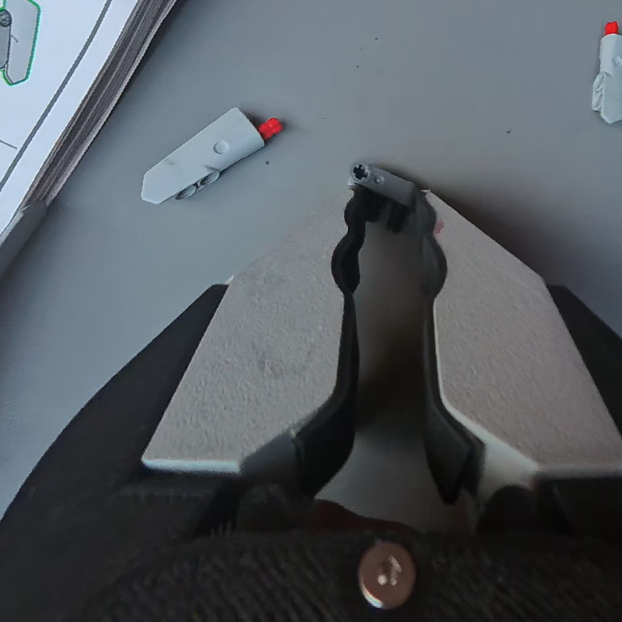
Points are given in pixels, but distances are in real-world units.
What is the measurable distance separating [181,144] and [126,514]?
116mm

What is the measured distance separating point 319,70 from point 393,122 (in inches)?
1.21

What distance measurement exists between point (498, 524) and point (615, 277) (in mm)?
127

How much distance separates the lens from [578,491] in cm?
6.1

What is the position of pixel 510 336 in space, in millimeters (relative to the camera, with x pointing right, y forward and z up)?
(35, 80, -4)

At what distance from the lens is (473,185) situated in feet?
0.499

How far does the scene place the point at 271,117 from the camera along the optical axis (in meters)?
0.149

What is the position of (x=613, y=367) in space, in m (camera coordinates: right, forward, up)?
(0.049, 0.073, -0.009)

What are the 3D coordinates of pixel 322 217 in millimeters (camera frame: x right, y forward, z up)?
(3, 115, 23)

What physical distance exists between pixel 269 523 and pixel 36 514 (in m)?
0.029

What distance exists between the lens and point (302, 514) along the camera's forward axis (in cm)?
14.0

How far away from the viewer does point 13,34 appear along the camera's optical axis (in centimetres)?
14.0

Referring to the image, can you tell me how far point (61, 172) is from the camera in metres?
0.150

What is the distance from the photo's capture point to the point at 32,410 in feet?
0.475

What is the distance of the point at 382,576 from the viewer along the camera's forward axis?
0.056 metres

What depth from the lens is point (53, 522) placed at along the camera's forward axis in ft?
0.225
